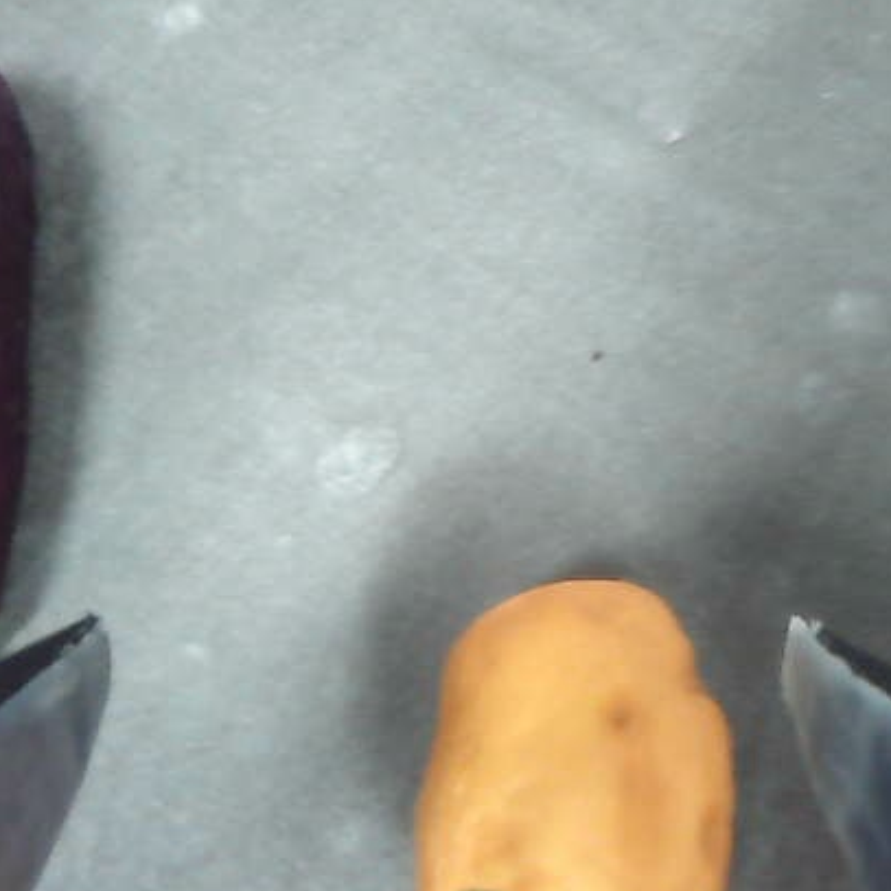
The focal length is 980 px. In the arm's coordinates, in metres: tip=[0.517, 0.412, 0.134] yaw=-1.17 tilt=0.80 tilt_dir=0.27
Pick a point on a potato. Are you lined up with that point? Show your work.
Potato: pixel (574, 773)
Where the gripper would land if it went straight down: (397, 750)
Error right in the picture ≈ 0.029 m
Error up in the picture ≈ -0.010 m
Picture right, in the arm's axes = (cos(yaw), sin(yaw)) = (cos(-1.17), sin(-1.17)) = (0.390, -0.921)
Picture up, in the arm's axes = (-sin(yaw), cos(yaw)) = (0.921, 0.390)
Move = error right × picture right + error up × picture up = 0.029 × (0.390, -0.921) + (-0.010) × (0.921, 0.390) = (0.002, -0.031) m
Target = tip + move = (0.517, 0.412) + (0.002, -0.031) = (0.519, 0.381) m
Length of the move = √(0.002² + (-0.031)²) = 0.031 m
Lined up (within 0.02 m)? 0.031 ≥ 0.02, so no
